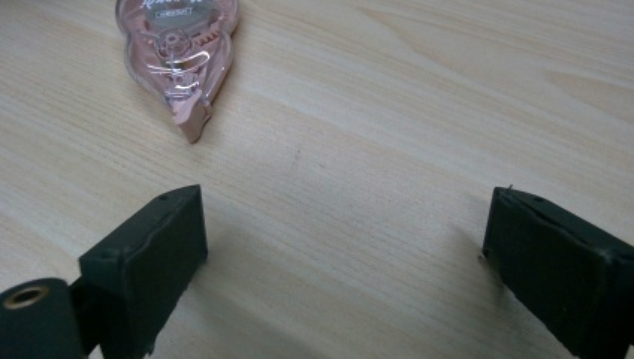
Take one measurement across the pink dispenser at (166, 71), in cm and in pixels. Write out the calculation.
Real size ≈ 3.6 cm
Edge pixels: (129, 71), (228, 71)
Apparent size = 228 - 129 = 99 px
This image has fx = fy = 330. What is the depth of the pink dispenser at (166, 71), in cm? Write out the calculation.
Distance = focal length * real size / apparent size = 330 * 3.6 / 99 = 12.0 cm
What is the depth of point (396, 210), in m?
0.106
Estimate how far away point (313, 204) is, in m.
0.107
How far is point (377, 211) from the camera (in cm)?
10.6
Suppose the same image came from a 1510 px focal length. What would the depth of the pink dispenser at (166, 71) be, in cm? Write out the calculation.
Distance = focal length * real size / apparent size = 1510 * 3.6 / 99 = 54.9 cm
